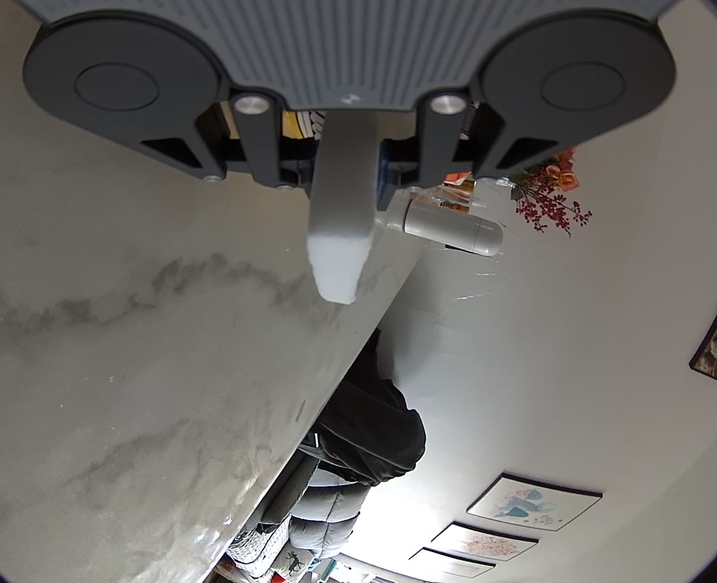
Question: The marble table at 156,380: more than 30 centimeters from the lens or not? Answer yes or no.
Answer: no

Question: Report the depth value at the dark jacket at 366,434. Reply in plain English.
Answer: I'd say 96.3 centimeters.

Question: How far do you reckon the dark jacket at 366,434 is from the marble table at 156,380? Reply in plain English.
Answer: Approximately 92.9 centimeters.

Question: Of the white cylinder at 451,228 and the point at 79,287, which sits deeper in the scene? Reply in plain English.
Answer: The white cylinder at 451,228 lies farther out.

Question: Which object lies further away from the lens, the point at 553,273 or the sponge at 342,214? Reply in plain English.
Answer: The point at 553,273, I'd say.

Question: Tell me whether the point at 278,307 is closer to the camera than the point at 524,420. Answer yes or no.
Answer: yes

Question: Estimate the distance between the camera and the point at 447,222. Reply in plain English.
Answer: Looks like 57.5 centimeters.

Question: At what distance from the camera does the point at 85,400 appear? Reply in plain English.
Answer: I'd say 10.6 centimeters.

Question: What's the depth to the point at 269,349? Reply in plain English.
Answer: About 26.3 centimeters from the camera.

